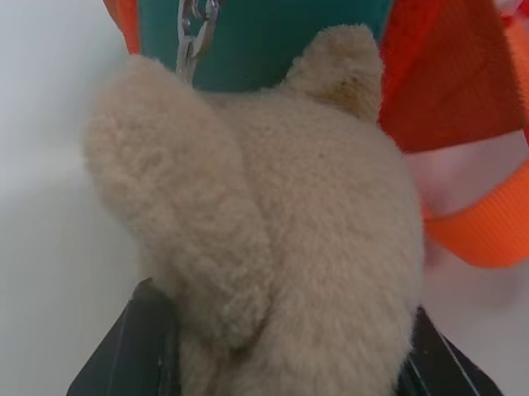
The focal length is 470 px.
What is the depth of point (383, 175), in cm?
7.7
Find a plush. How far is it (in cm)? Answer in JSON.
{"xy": [268, 203], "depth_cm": 7.0}
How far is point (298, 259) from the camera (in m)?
0.066
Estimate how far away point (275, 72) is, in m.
0.099
